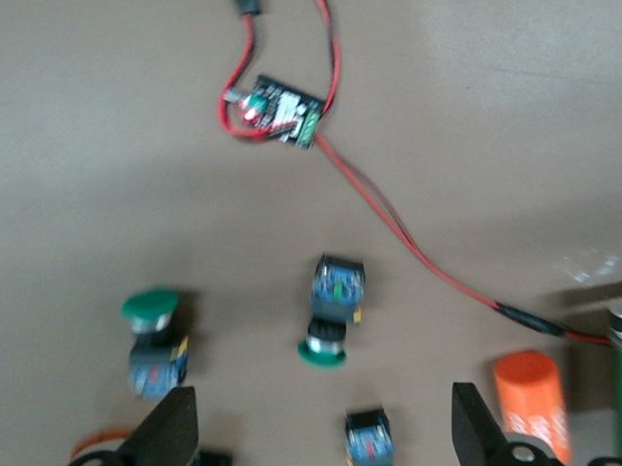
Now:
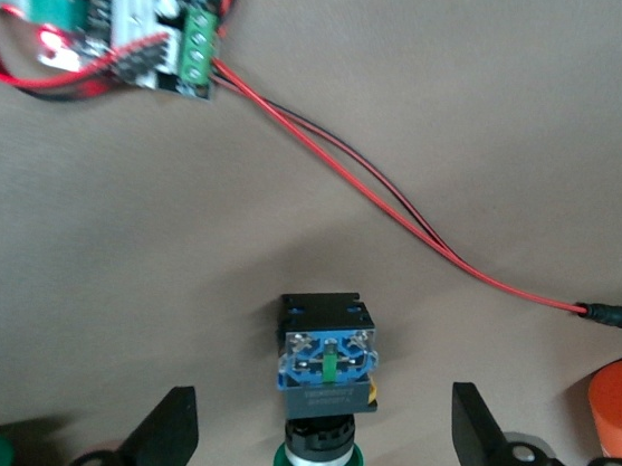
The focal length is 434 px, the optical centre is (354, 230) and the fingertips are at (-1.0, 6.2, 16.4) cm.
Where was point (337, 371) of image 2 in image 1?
[341, 296]
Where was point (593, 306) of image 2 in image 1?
[504, 306]
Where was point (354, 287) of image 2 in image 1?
[361, 259]
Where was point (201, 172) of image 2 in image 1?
[297, 183]
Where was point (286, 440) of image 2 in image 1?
[307, 331]
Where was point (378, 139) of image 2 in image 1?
[387, 182]
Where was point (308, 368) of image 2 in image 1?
[327, 290]
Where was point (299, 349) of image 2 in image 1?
[324, 279]
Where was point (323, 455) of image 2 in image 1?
[324, 341]
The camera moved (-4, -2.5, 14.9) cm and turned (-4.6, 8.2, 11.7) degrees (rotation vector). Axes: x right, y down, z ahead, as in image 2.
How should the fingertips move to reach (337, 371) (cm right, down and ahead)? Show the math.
Same point in image 1: (341, 296)
Lens distortion: small
Without the rotation = (341, 296) rotated by (4.6, -8.2, -11.7) degrees = (289, 269)
Parallax in y = 269 - 371 = -102 px
Pixels from centre = 269 - 230 = 39 px
Depth = (focal length × move down - pixels from centre × move ahead) / parallax = (434 × (-2.5) - 39 × 14.9) / (-102) = (-1085 - 581.1) / (-102) = -1666.1 / (-102) = 16.3 cm
Right of the camera = (x - centre x) × depth / focal length = (337 - 354) × 16.3 / 434 = -0.6 cm
Down from the camera = (y - centre y) × depth / focal length = (371 - 230) × 16.3 / 434 = 5.3 cm
Offset = (right, down, depth) - fingertips = (-0.6, 5.3, 16.3) - (-1.0, 6.2, 16.4) = (0.4, -0.9, -0.1) cm
Would closing now pinch that exact spot? yes
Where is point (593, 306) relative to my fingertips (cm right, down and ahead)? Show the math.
Same point in image 1: (504, 306)
Lens distortion: small
Without the rotation = (504, 306) rotated by (4.6, -8.2, -11.7) degrees = (445, 244)
Parallax in x = 445 - 593 = -148 px
Pixels from centre = 445 - 354 = 91 px
Depth = (focal length × move right - pixels from centre × move ahead) / parallax = (434 × (-4) - 91 × 14.9) / (-148) = (-1736 - 1355.9) / (-148) = -3091.9 / (-148) = 20.9 cm
Right of the camera = (x - centre x) × depth / focal length = (593 - 354) × 20.9 / 434 = 11.5 cm
Down from the camera = (y - centre y) × depth / focal length = (306 - 230) × 20.9 / 434 = 3.7 cm
Offset = (right, down, depth) - fingertips = (11.5, 3.7, 20.9) - (-1.0, 6.2, 16.4) = (12.5, -2.5, 4.5) cm
Would closing now pinch that exact spot? no
